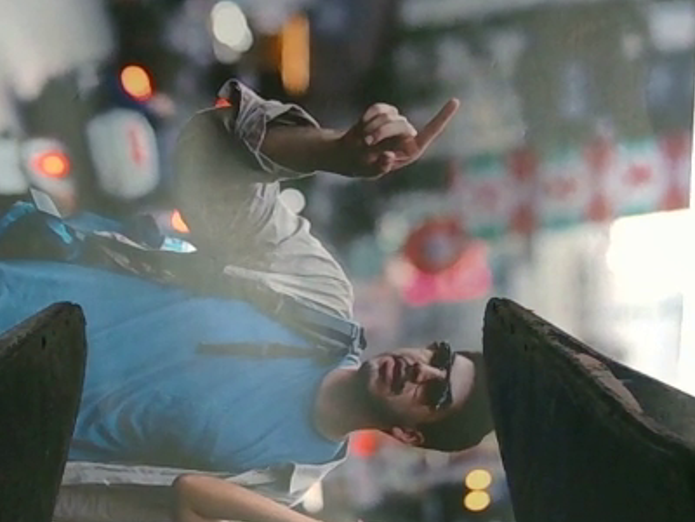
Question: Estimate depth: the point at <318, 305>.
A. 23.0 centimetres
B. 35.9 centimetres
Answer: A.

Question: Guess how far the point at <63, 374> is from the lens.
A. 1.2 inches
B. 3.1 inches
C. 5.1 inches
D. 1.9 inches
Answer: C.

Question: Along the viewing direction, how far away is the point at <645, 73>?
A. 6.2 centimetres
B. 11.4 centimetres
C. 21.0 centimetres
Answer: C.

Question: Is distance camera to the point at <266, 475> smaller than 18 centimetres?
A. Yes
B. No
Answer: B.

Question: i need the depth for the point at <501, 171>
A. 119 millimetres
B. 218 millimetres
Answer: B.

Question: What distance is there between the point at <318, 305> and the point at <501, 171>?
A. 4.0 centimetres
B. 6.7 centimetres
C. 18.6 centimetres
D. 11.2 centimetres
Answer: B.

